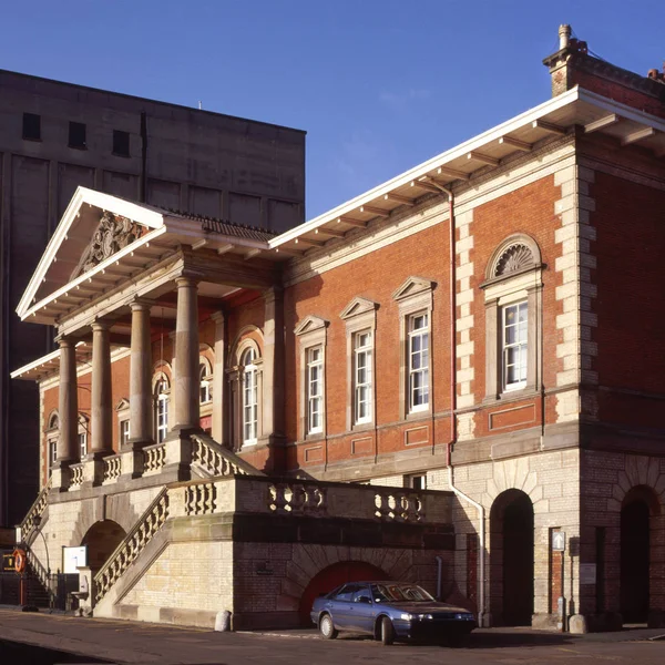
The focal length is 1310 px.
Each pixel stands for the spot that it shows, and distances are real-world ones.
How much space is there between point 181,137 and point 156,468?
111 feet

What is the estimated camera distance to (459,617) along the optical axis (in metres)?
24.7

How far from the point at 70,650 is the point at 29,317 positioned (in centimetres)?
2521

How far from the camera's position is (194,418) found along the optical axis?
36438 mm

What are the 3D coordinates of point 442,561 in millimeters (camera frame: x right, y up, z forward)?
(2602, -5401, 30953)

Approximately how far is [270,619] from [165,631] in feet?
7.74

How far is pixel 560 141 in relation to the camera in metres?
29.1

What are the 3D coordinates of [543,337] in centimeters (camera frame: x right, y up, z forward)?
(469, -11, 2911)

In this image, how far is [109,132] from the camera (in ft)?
217

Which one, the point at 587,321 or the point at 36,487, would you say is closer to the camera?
the point at 587,321

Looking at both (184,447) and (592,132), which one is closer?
(592,132)

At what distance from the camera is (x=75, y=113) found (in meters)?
65.2

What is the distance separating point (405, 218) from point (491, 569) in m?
9.48

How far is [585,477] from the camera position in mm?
27688

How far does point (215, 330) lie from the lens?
42.1 metres

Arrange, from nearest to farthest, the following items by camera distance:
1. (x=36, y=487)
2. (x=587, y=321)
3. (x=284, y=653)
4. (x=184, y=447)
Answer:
(x=284, y=653) < (x=587, y=321) < (x=184, y=447) < (x=36, y=487)

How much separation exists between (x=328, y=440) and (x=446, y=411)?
5413 millimetres

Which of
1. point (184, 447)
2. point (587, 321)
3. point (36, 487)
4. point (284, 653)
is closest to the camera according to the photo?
point (284, 653)

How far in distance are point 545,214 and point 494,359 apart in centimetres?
357

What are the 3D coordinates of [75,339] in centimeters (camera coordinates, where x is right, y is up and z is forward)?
(-877, -25, 4481)

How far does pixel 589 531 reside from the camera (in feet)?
91.2

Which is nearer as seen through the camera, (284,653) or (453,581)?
(284,653)

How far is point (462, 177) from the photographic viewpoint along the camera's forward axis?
31.9m
